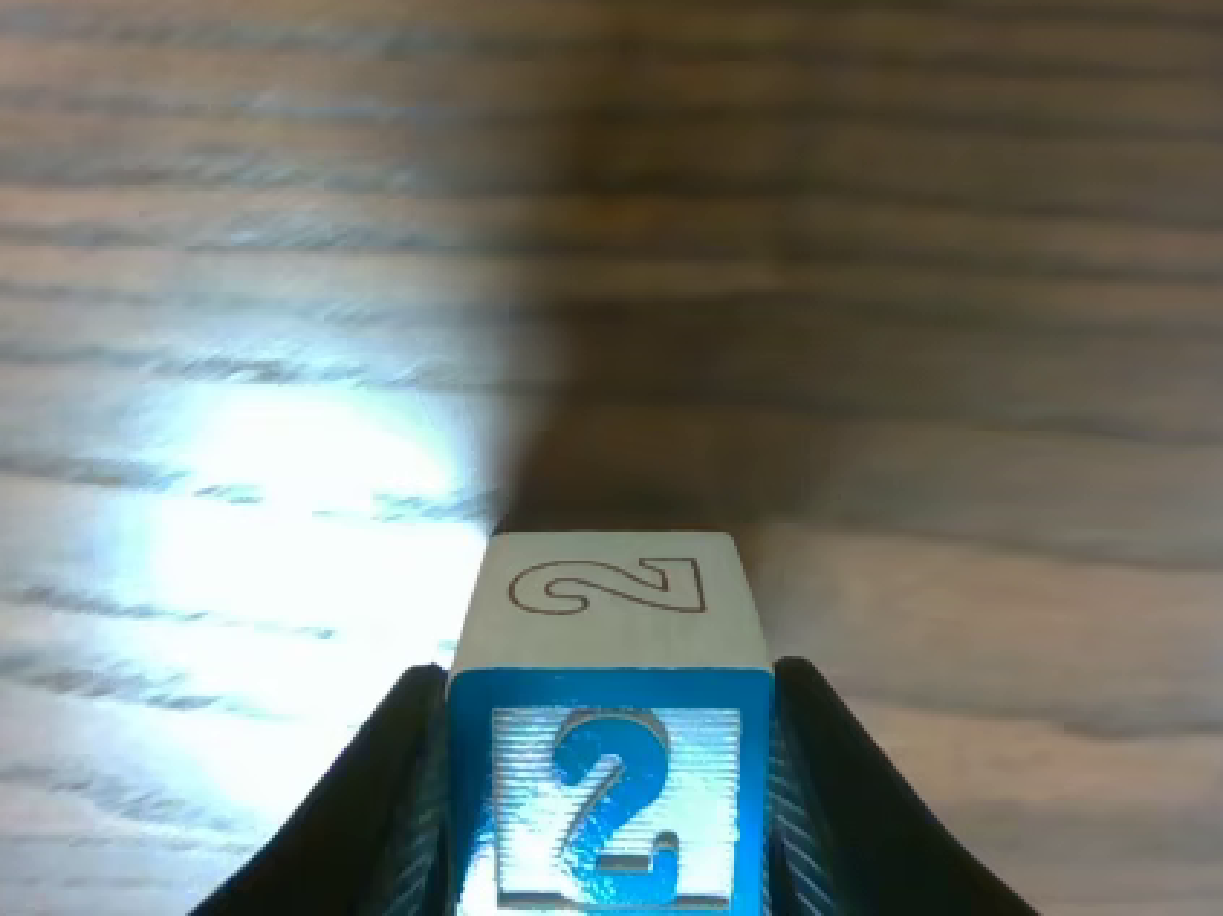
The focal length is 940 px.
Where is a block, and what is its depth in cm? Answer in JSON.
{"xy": [611, 686], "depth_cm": 7.8}
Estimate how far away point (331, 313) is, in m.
0.10
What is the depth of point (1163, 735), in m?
0.12
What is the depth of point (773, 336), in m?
0.10
